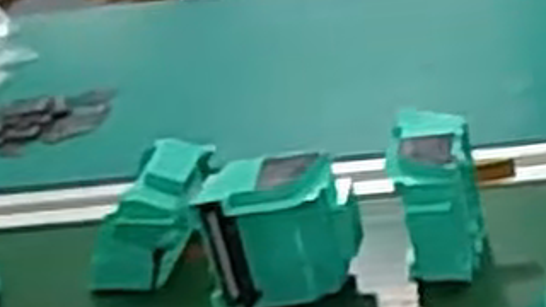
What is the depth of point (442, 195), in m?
0.66
